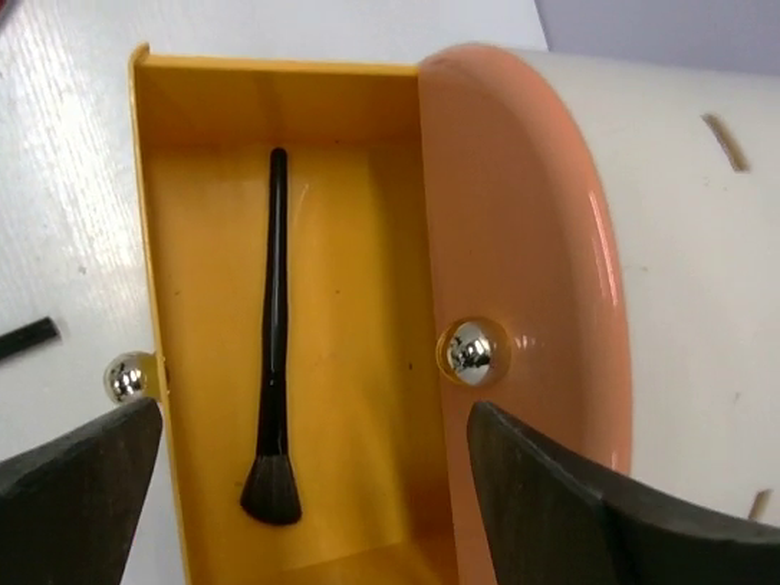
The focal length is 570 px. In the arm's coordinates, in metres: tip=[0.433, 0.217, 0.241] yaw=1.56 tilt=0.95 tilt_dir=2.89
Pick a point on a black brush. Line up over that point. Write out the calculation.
Black brush: at (273, 360)
Where the gripper would land: (239, 390)
Gap right in the image ≈ 0.015 m
Gap up in the image ≈ 0.014 m
Image right, in the arm's axes = (cos(yaw), sin(yaw)) = (cos(1.56), sin(1.56)) = (0.011, 1.000)
Image up, in the arm's axes = (-sin(yaw), cos(yaw)) = (-1.000, 0.011)
Move = gap right × image right + gap up × image up = 0.015 × (0.011, 1.000) + 0.014 × (-1.000, 0.011) = (-0.014, 0.015) m
Goal = tip + move = (0.433, 0.217) + (-0.014, 0.015) = (0.419, 0.232) m
Length of the move = √((-0.014)² + 0.015²) = 0.021 m
Lined up already (within 0.02 m)? 0.021 ≥ 0.02, so no
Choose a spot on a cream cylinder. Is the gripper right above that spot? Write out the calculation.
Cream cylinder: at (667, 217)
Where the gripper would land: (239, 390)
Gap right in the image ≈ 0.090 m
Gap up in the image ≈ 0.053 m
Image right, in the arm's axes = (cos(yaw), sin(yaw)) = (cos(1.56), sin(1.56)) = (0.011, 1.000)
Image up, in the arm's axes = (-sin(yaw), cos(yaw)) = (-1.000, 0.011)
Move = gap right × image right + gap up × image up = 0.090 × (0.011, 1.000) + 0.053 × (-1.000, 0.011) = (-0.052, 0.091) m
Goal = tip + move = (0.433, 0.217) + (-0.052, 0.091) = (0.381, 0.308) m
Length of the move = √((-0.052)² + 0.091²) = 0.105 m
Lined up (within 0.02 m)? 0.105 ≥ 0.02, so no
